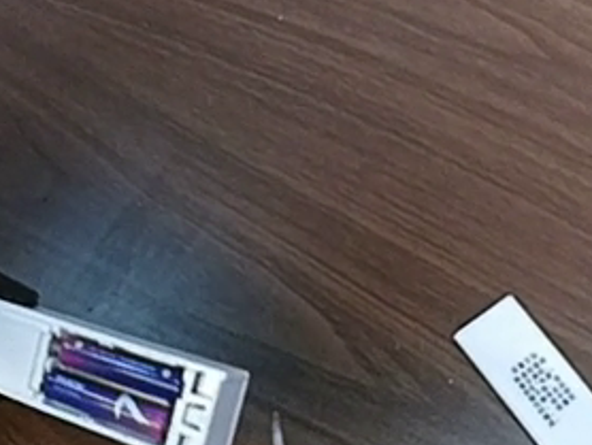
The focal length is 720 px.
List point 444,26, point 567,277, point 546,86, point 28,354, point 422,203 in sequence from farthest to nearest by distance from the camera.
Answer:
point 444,26
point 546,86
point 422,203
point 567,277
point 28,354

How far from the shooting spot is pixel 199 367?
19.7 centimetres

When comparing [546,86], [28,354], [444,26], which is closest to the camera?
[28,354]

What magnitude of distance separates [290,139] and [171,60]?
87 millimetres

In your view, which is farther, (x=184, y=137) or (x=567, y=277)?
(x=184, y=137)

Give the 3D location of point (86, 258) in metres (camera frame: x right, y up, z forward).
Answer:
(-0.093, -0.015, 0.312)

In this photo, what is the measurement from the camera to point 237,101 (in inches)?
13.66

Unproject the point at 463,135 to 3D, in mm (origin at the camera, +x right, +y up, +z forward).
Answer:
(75, 40, 319)

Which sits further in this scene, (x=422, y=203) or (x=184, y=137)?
(x=184, y=137)

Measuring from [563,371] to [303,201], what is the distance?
0.130 meters

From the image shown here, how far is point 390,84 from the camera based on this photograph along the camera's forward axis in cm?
34.0

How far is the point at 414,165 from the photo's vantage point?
1.032 ft

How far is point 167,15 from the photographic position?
1.272 ft

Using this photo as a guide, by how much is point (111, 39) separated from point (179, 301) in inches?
6.70

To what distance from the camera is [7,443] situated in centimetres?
27.1

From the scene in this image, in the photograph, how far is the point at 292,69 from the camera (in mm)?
353

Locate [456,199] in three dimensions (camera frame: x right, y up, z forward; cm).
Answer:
(6.8, 1.0, 30.3)

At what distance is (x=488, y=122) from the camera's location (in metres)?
0.321

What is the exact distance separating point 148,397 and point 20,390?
4.5 cm

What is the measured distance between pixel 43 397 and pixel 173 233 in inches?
4.63

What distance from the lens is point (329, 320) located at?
28.2 cm

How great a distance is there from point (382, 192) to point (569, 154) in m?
0.087

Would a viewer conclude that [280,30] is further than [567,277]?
Yes
